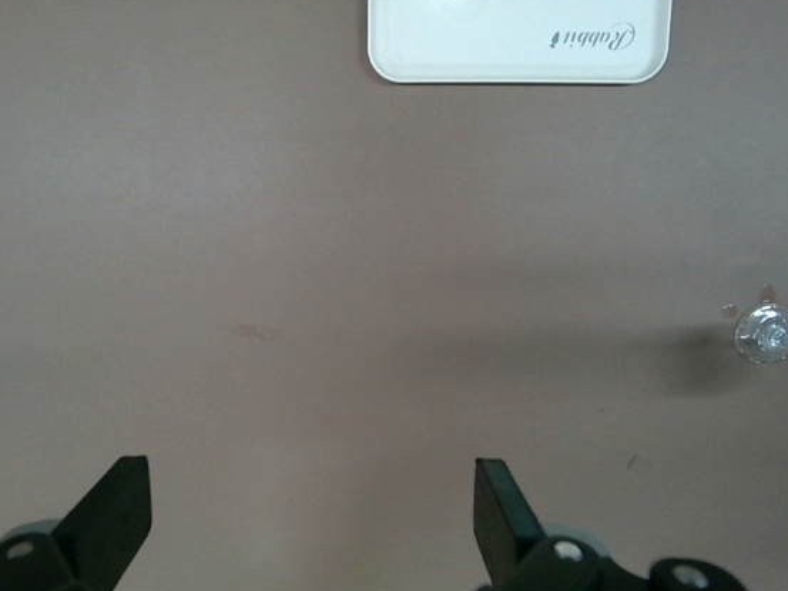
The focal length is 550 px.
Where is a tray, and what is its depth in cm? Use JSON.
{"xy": [519, 49], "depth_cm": 57.0}
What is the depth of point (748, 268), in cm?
60.4
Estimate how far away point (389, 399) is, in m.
0.627
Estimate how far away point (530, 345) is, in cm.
61.8
